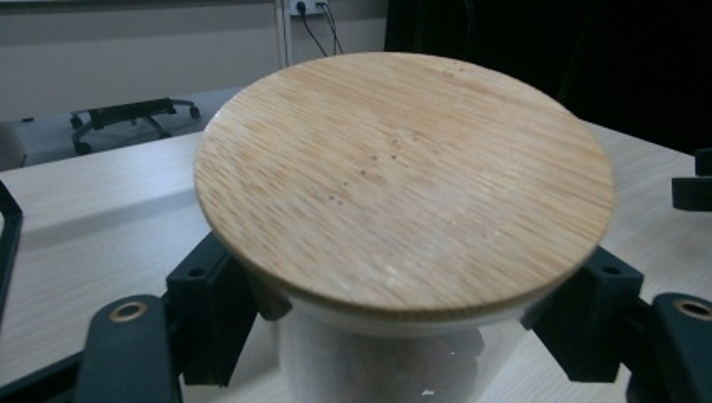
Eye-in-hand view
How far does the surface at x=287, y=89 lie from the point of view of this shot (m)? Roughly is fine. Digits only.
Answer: 0.09
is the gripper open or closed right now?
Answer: open, spread around the jar
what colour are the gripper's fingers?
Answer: the gripper's fingers are black.
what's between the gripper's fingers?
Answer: a jar with a round wooden lid
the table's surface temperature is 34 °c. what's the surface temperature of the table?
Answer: the table's surface is at 34 °c.
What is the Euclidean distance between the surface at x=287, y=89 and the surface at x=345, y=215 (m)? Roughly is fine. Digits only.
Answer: 0.04
